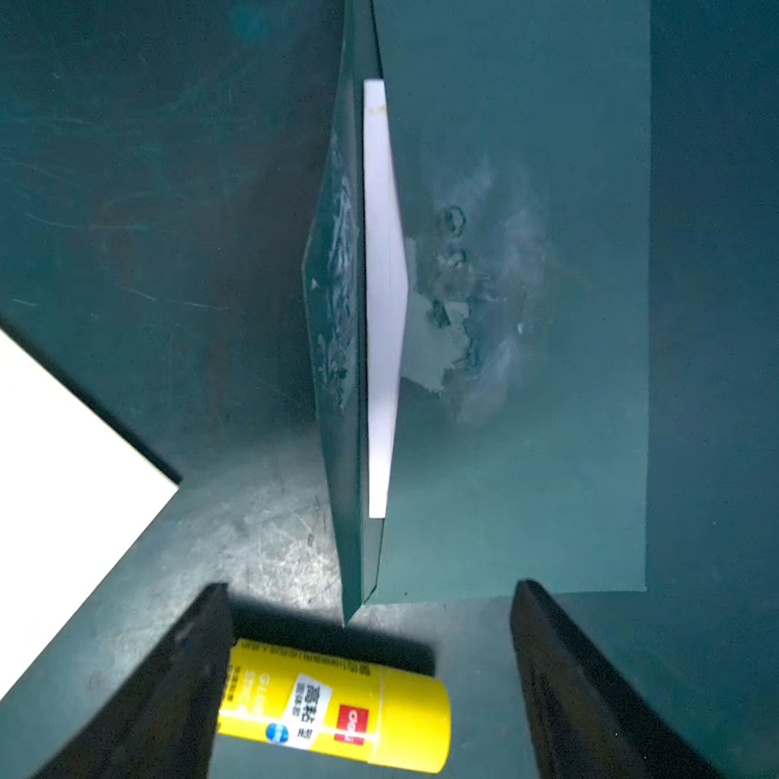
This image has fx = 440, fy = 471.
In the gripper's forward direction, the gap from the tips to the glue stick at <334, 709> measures 24 millimeters.
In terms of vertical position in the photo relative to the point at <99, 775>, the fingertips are further up.
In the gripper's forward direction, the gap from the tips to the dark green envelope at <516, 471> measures 76 millimeters.
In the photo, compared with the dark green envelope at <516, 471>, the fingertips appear lower.
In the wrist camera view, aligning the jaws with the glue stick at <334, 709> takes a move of 15 millimeters to the left and 79 millimeters down.
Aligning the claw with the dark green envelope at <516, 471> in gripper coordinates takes 55 millimeters to the right and 25 millimeters down.
